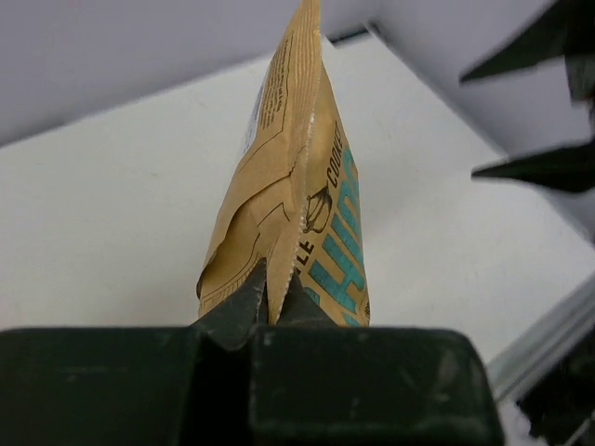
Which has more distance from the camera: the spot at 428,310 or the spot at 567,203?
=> The spot at 567,203
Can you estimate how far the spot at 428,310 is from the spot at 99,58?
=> 65.5 centimetres
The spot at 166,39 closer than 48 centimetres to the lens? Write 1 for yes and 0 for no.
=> 0
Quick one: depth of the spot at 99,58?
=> 59.2 centimetres
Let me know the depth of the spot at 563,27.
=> 25.1 centimetres
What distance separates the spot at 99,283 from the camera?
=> 50.6 centimetres
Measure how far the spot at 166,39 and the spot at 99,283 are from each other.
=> 43.3 centimetres
